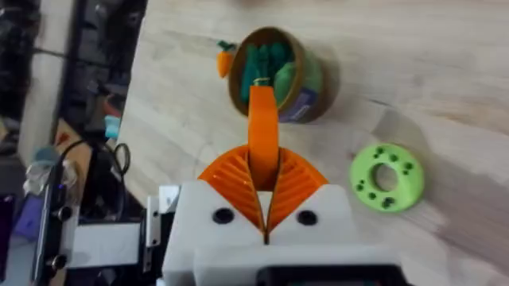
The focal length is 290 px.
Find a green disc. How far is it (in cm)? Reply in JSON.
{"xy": [393, 201], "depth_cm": 36.7}
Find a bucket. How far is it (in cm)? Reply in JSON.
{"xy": [297, 106], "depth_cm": 41.7}
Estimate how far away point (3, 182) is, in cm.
224.6
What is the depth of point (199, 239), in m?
0.116
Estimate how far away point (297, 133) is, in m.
0.491
